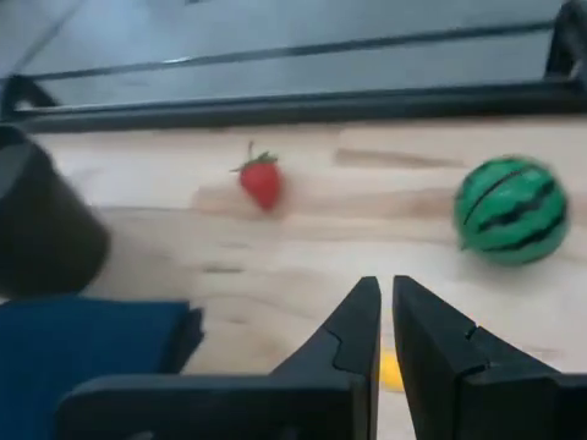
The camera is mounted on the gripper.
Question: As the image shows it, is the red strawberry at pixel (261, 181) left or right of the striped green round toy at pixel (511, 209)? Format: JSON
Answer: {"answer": "left"}

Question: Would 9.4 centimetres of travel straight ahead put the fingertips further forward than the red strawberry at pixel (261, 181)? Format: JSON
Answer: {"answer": false}

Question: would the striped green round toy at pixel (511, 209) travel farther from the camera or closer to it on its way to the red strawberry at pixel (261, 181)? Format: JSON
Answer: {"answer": "farther"}

